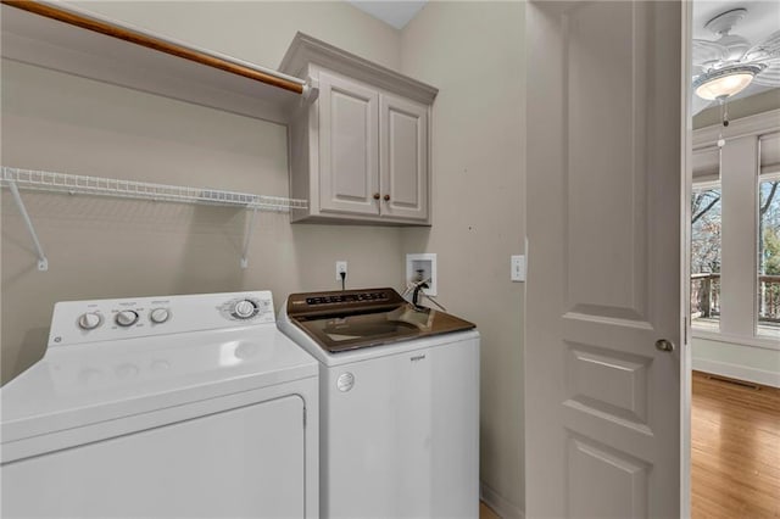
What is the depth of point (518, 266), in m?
1.48
